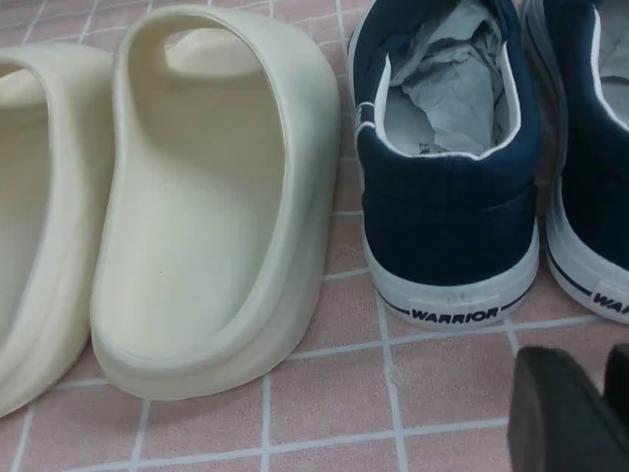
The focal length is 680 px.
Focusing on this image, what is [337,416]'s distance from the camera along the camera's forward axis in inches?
10.18

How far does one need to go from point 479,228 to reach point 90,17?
16.94 inches

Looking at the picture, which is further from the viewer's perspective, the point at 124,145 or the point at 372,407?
the point at 124,145

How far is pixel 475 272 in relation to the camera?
25.0 cm

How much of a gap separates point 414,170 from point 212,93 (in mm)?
202

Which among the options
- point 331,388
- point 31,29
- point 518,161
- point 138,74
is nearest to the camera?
point 518,161

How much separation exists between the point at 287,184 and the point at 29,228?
144mm

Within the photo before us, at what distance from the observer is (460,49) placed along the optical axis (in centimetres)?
32.2

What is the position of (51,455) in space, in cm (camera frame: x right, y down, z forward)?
(-10.4, 8.7, 27.0)

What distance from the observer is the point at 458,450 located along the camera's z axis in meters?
0.241

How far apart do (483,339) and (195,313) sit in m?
0.117

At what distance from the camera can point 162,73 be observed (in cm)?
37.8

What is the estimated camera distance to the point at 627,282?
9.66 inches

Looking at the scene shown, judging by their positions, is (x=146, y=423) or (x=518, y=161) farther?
(x=146, y=423)

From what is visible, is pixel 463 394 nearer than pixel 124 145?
Yes

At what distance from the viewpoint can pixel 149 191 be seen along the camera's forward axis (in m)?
0.324

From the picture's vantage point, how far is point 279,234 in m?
0.276

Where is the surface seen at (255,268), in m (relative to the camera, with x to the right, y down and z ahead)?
(-0.026, 0.014, 0.292)

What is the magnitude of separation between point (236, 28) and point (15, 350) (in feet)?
0.552

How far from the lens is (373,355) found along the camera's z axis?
0.274 m

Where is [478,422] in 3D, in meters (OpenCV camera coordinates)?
(0.059, 0.067, 0.247)

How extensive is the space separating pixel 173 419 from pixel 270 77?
0.153 metres

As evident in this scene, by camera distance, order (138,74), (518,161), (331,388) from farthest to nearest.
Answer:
(138,74) > (331,388) > (518,161)
